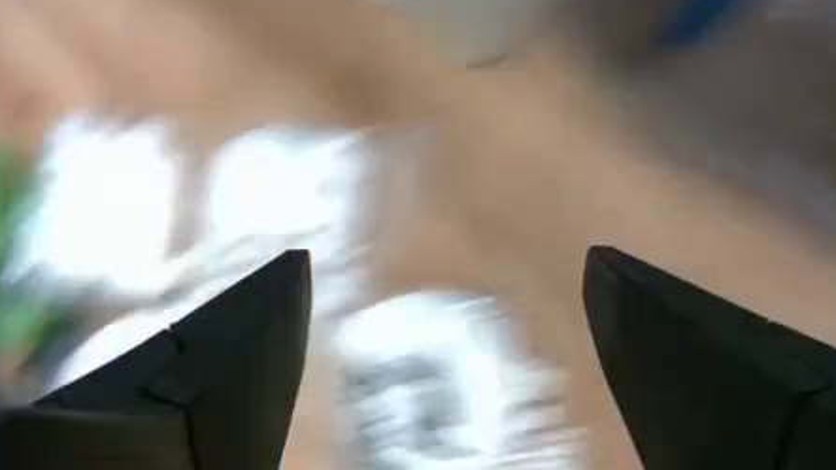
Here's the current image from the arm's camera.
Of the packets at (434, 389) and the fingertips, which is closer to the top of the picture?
the fingertips

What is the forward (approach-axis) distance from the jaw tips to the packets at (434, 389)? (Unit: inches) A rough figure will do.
3 in

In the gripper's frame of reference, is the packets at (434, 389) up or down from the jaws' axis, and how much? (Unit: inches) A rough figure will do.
down by 3 in

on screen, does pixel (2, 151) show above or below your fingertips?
above

